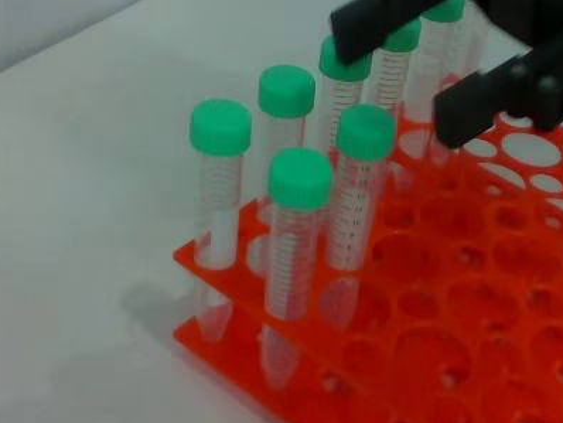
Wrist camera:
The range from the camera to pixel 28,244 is 39.7 centimeters.
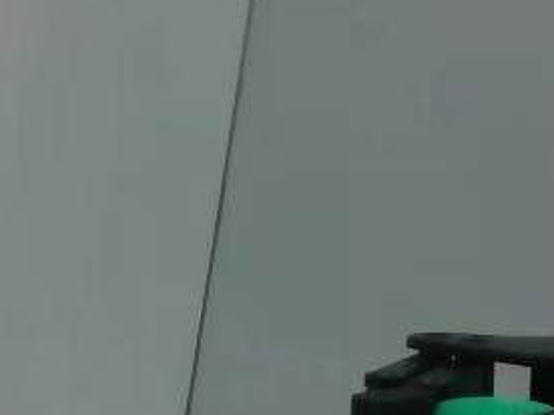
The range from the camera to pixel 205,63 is 82.9 centimeters.
